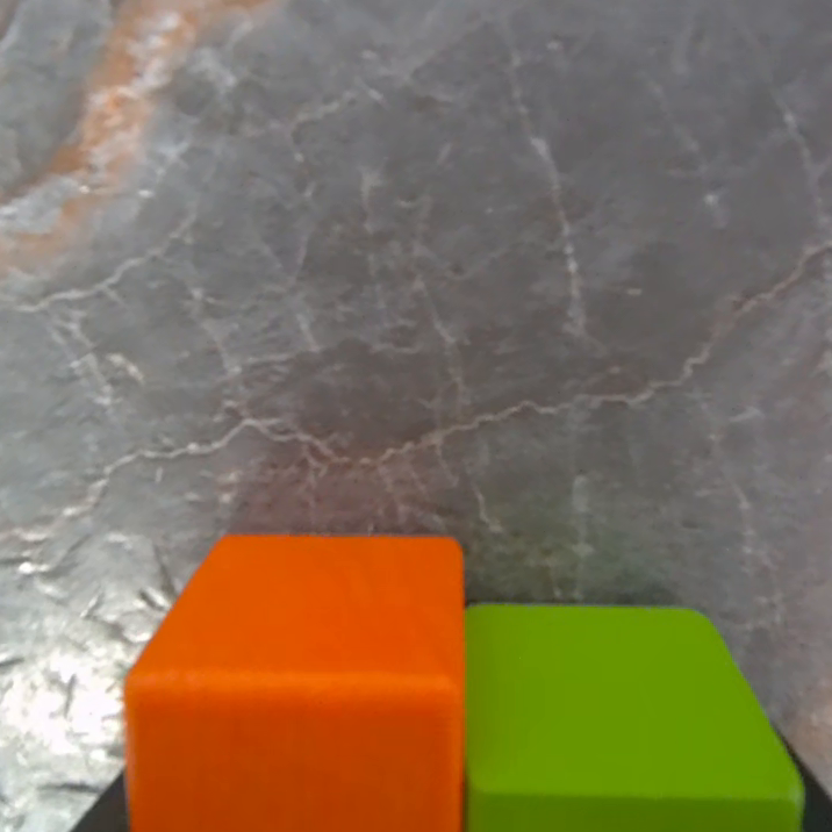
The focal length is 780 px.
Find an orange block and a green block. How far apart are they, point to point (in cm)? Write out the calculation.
Orange block: at (294, 681), depth ~ 6.9 cm
Green block: at (635, 783), depth ~ 7.0 cm
Offset across the image ~ 3.2 cm
Depth offset = 7.0 - 6.9 = 0.1 cm
Distance = sqrt(offset across the image**2 + depth offset**2) = sqrt(3.2**2 + 0.1**2) = 3.2 cm
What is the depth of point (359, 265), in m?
0.09
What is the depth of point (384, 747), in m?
0.07
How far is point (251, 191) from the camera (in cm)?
9.0
